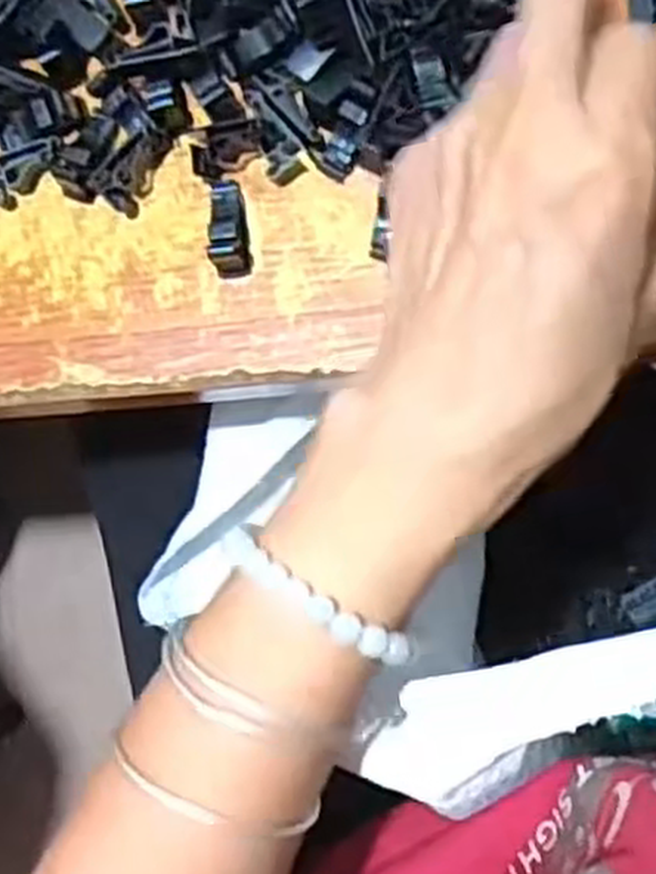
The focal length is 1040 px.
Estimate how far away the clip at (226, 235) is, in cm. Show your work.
Endpoints: (221, 180), (232, 278)
Physical size ~ 3.1 cm
Size in pixels = sqrt((232 - 221)**2 + (278 - 180)**2) = 99 px
Distance = focal length * physical size / size in pixels = 1040 * 3.1 / 99 = 32.6 cm
